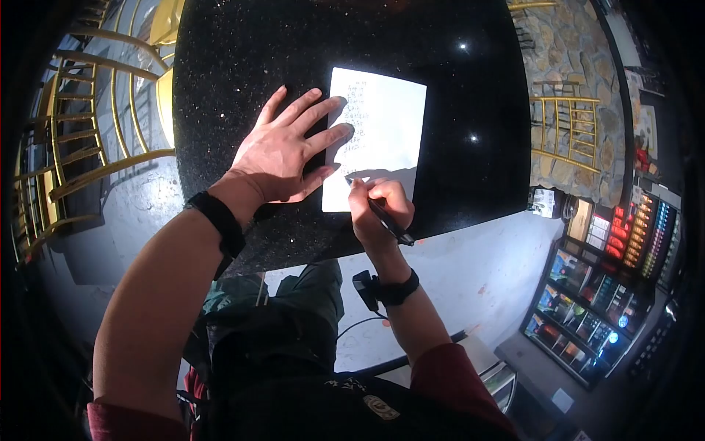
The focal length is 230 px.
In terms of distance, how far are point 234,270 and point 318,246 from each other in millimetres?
142

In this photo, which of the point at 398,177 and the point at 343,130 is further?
the point at 398,177

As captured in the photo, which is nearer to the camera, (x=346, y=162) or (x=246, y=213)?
(x=246, y=213)

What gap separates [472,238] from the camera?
157.5 cm

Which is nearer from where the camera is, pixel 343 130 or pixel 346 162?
pixel 343 130

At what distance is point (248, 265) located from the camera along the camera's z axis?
0.32 meters

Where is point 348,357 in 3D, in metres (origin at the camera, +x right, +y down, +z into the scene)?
(-0.070, 1.147, 1.655)

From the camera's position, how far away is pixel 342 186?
32.4 centimetres

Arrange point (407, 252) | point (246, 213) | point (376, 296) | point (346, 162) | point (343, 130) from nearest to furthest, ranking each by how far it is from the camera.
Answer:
point (246, 213)
point (343, 130)
point (346, 162)
point (376, 296)
point (407, 252)

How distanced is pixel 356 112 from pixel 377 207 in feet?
0.46

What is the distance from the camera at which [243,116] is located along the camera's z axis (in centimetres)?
25.1

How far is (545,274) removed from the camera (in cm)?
226.5

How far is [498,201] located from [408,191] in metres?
0.25

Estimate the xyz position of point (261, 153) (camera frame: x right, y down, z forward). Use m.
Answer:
(-0.112, -0.080, 0.242)

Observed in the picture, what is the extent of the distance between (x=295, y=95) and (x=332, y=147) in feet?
0.30

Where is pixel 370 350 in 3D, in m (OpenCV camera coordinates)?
(0.112, 1.030, 1.599)

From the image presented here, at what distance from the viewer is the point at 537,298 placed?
2.33m

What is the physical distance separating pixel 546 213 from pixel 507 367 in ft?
4.84

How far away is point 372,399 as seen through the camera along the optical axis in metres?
0.19

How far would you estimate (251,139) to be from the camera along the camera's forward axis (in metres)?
0.25

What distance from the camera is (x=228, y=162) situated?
0.26 metres

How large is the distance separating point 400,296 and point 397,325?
62 mm

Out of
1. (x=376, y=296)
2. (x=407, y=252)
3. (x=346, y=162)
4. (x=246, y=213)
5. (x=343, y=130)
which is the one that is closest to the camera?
(x=246, y=213)
